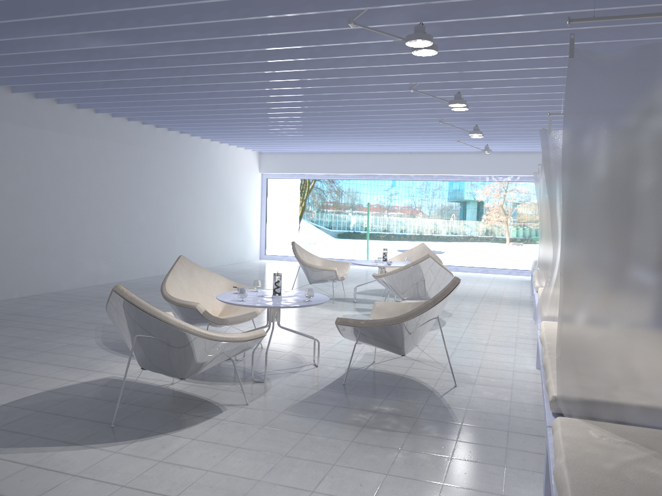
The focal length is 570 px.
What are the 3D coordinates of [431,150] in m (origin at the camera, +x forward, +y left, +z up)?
(11.47, -2.01, 1.96)

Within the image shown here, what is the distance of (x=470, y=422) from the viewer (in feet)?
10.7

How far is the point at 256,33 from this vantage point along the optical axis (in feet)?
13.8

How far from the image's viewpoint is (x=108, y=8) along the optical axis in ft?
12.4

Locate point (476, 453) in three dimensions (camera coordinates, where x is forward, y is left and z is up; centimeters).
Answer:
(284, -72, -102)

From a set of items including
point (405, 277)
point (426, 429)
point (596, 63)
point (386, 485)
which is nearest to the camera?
point (596, 63)

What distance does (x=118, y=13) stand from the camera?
4.18 m

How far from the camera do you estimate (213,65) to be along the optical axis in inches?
217

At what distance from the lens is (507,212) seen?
1312 cm

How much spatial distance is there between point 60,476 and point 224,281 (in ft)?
8.87

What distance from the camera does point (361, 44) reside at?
15.4 feet

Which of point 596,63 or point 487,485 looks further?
point 487,485

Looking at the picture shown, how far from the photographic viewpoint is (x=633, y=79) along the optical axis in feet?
7.32

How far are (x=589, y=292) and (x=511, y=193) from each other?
1124cm

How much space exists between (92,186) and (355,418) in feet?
20.6

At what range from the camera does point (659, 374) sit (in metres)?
2.26

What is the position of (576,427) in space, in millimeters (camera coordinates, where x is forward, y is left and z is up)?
(2130, -912, -669)

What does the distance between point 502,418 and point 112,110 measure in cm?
684

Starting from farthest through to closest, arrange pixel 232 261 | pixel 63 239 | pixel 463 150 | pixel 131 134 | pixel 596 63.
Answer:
pixel 232 261
pixel 463 150
pixel 131 134
pixel 63 239
pixel 596 63

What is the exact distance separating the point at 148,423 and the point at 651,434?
2385 millimetres

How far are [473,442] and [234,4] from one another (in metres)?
3.14

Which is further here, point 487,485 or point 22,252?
point 22,252
